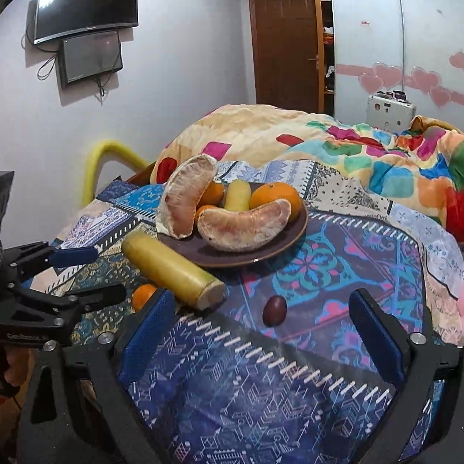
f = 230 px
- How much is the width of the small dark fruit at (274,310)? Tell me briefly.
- Approximately 2.1 centimeters.
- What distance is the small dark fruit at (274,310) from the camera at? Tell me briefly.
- Roughly 18.5 centimeters from the viewpoint.
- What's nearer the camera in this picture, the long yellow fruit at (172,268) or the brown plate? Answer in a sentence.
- I'd say the long yellow fruit.
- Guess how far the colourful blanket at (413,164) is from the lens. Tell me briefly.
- About 53.3 centimeters.
